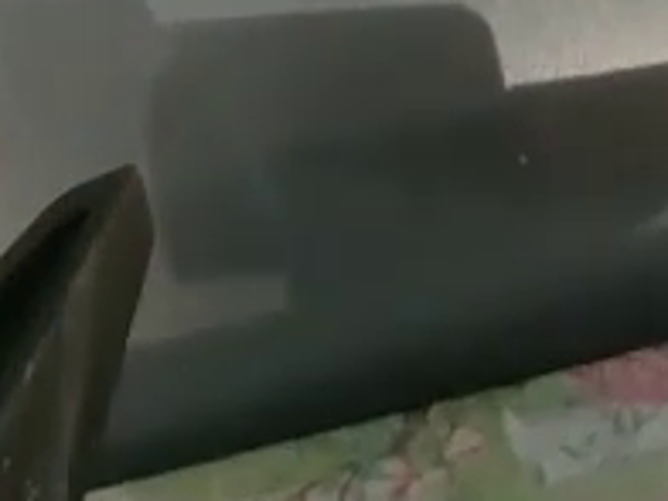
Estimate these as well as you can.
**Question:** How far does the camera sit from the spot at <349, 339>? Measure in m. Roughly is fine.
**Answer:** Somewhere near 0.15m.

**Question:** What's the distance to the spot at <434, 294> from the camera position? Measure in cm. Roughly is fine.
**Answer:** 15cm.

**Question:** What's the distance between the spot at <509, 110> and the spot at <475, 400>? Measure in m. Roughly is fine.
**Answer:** roughly 0.04m

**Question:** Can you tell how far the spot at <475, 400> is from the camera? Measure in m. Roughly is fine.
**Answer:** Close to 0.15m.

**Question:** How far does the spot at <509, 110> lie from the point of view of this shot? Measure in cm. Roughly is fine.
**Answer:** It's 14cm away.

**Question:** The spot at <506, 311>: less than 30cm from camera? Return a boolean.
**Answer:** True

